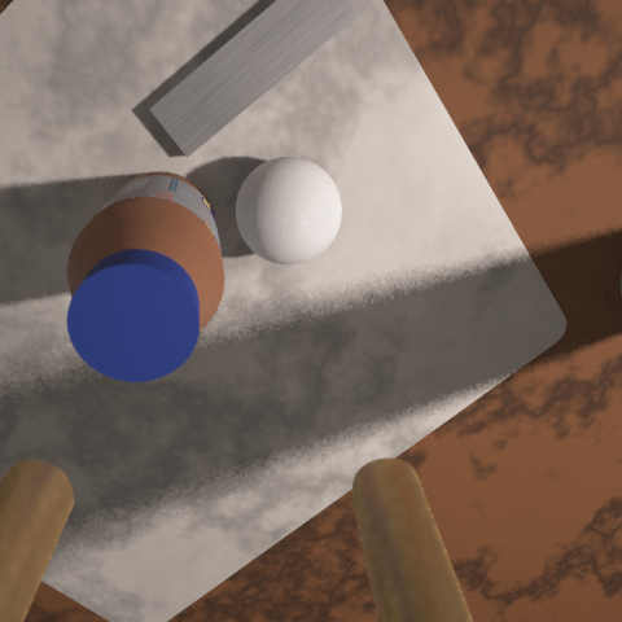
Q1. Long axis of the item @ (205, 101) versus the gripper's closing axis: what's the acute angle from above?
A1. 37°

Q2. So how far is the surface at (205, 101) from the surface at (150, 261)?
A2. 10.4 cm

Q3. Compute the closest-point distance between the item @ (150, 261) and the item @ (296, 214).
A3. 0.8 cm

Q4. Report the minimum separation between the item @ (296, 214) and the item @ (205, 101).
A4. 2.1 cm

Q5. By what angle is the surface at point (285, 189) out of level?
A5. 36°

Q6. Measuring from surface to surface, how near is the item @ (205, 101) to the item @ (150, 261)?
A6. 0.9 cm

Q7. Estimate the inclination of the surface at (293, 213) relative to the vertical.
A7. 79°

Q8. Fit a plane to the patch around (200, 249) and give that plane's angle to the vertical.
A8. 24°

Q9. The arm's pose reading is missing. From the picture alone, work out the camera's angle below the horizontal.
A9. 64°

